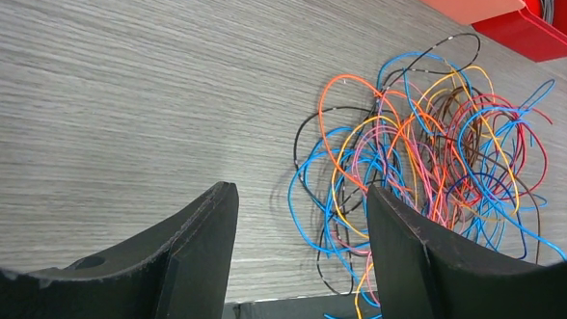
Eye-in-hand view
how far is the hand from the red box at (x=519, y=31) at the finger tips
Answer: 0.392m.
